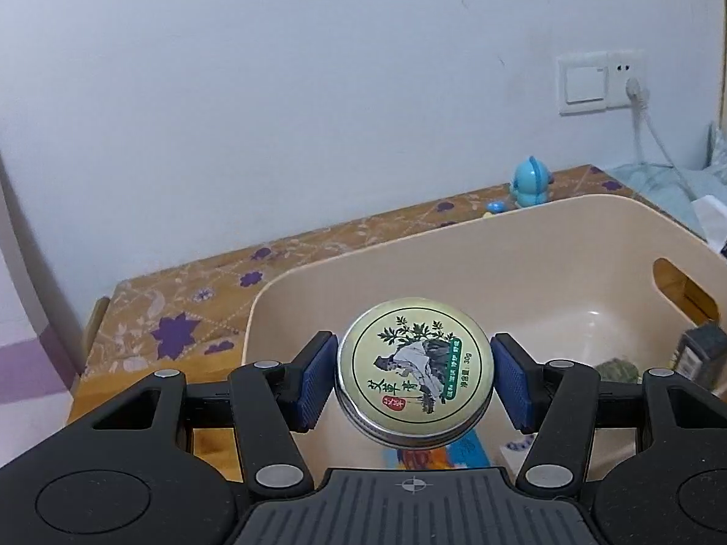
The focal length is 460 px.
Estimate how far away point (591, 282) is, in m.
0.379
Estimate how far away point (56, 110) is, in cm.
42.5
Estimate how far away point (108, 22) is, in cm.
40.4
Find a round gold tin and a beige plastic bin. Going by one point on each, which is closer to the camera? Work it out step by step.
Round gold tin: at (415, 371), depth: about 12.8 cm
Beige plastic bin: at (539, 237), depth: about 35.4 cm
Comparison: 12.8 < 35.4
Answer: round gold tin
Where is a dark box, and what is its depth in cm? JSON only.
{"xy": [701, 349], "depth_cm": 20.2}
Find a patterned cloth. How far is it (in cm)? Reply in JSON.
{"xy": [171, 316], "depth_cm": 47.2}
